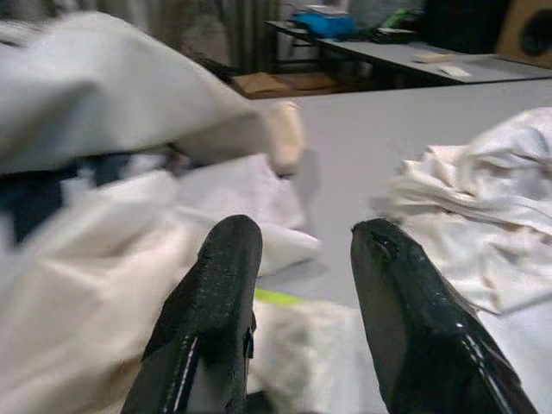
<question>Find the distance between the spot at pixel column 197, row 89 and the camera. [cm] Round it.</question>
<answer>The camera is 21 centimeters from the spot at pixel column 197, row 89.</answer>
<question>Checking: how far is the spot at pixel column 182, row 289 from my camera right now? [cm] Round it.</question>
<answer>The camera is 7 centimeters from the spot at pixel column 182, row 289.</answer>
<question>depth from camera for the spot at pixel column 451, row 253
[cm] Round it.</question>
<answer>Maybe 25 centimeters.</answer>
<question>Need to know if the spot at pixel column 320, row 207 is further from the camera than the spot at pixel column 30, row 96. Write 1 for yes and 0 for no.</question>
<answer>1</answer>
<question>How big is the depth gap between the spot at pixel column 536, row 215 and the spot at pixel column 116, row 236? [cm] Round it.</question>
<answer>Around 14 centimeters, I think.</answer>
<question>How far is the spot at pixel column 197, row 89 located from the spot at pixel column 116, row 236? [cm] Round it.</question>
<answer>The distance is about 12 centimeters.</answer>
